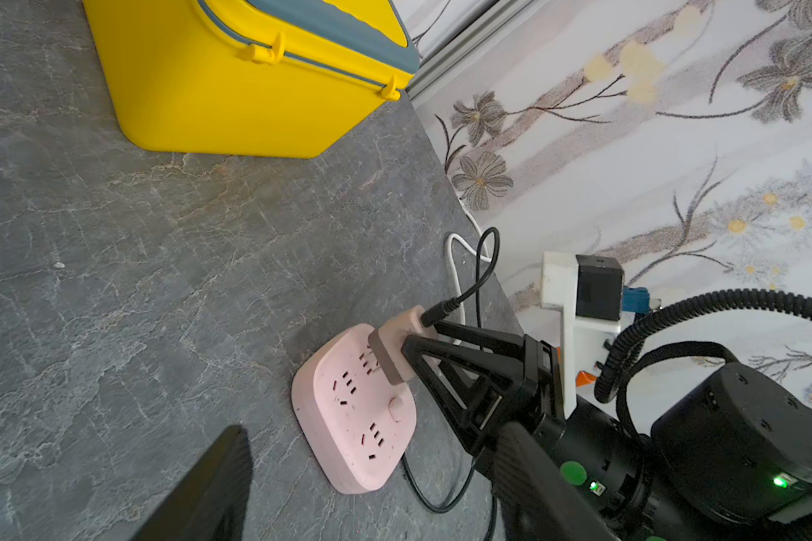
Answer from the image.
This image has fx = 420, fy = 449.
What's the z-distance of the pink power strip at x=349, y=422 from the camera? Give it in metres. Use a full sentence.
Answer: The estimated depth of the pink power strip at x=349, y=422 from the camera is 0.303m.
Relative to the hand, does the pink power strip at x=349, y=422 fall on the left or right? Use a full sentence.
Answer: Measured against the claw, the pink power strip at x=349, y=422 lies left.
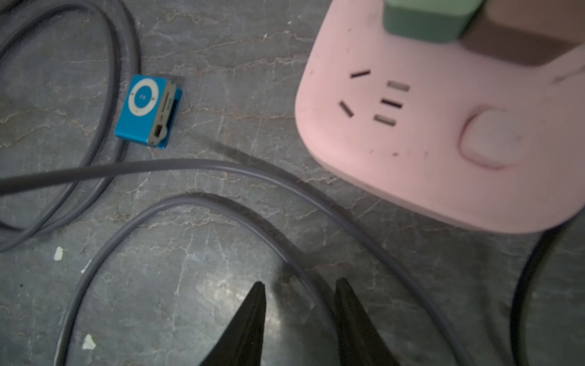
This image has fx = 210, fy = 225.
What's the z-distance of the pink power strip at x=444, y=151 from the camera? Give it in metres. Use a full sentence.
Answer: The estimated depth of the pink power strip at x=444, y=151 from the camera is 0.069m.
Relative to the hand, does the pink power strip at x=444, y=151 fall on the left or right? Use a full sentence.
Answer: Measured against the claw, the pink power strip at x=444, y=151 lies right.
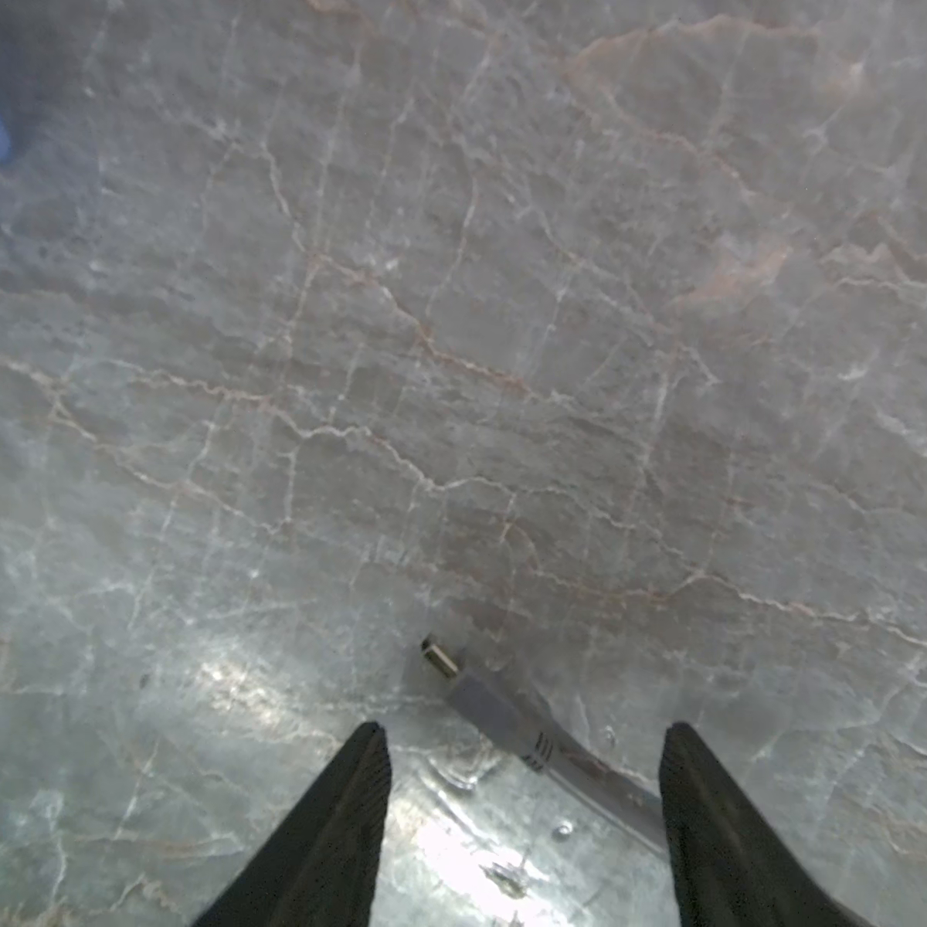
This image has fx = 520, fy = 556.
What's the z-distance of the grey plug at x=487, y=710 from the camera? Give it in metres. Use a full sentence.
Answer: The estimated depth of the grey plug at x=487, y=710 from the camera is 0.107m.
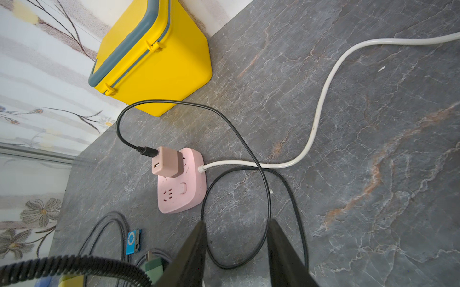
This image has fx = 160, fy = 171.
What's the z-distance of the pink power strip from the camera? Give it in metres. Use a full sentence.
Answer: The estimated depth of the pink power strip from the camera is 0.268m.
